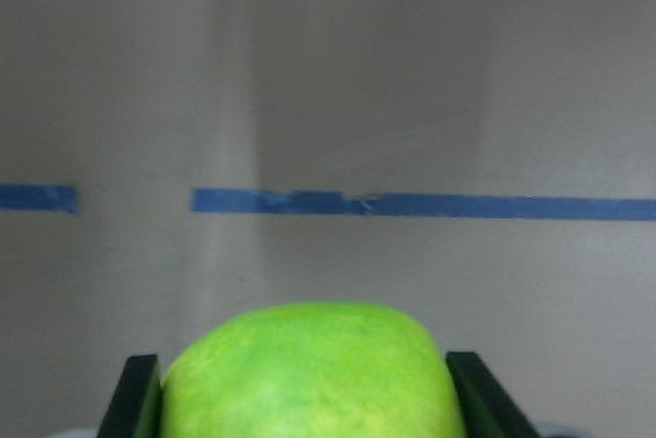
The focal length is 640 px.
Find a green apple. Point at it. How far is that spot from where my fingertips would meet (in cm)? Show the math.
Where the fingertips would meet: at (300, 380), depth ≈ 16.0 cm
Green apple: at (307, 390), depth ≈ 13.9 cm
Forward = object depth − fingertip depth = 13.9 − 16.0 = -2.1 cm
Right of the fingertips ≈ 0.0 cm
Down from the fingertips ≈ -0.5 cm
Distance = √(forward² + right² + down²) = √((-2.1)² + 0.0² + (-0.5)²) = 2.2 cm
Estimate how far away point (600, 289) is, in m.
0.29
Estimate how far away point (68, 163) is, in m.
0.23
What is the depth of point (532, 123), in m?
0.26
